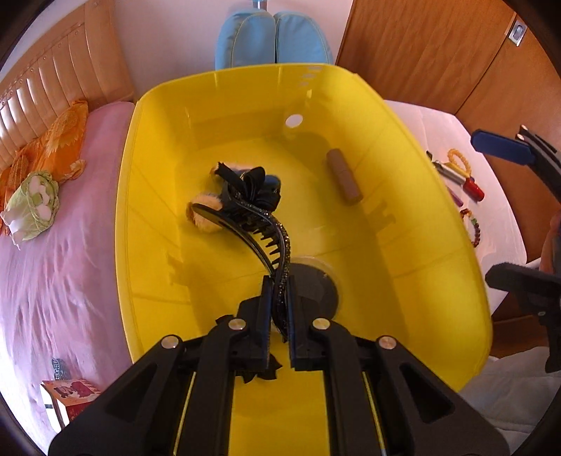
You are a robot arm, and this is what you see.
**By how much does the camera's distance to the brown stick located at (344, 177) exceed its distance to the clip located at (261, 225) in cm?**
9.6 cm

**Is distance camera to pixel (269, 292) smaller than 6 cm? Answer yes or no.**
no

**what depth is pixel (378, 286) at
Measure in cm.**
21.8 cm

